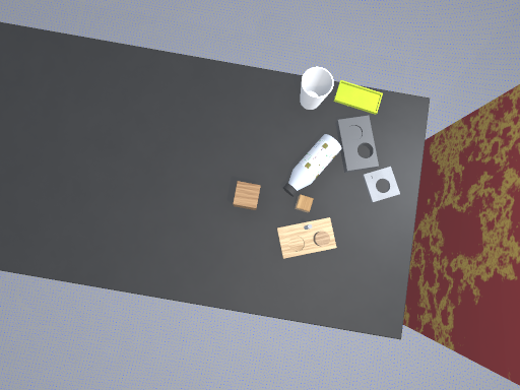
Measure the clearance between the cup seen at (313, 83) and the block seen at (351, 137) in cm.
5.2 cm.
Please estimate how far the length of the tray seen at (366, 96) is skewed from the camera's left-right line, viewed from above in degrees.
18°.
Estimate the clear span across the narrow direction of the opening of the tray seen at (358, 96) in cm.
4.3 cm.
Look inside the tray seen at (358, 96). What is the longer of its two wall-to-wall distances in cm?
9.5 cm.
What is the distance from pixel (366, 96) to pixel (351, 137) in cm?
11.0 cm.
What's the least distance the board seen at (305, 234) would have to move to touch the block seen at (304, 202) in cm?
2.0 cm.
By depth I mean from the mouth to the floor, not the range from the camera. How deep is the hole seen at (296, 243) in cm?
0.7 cm.
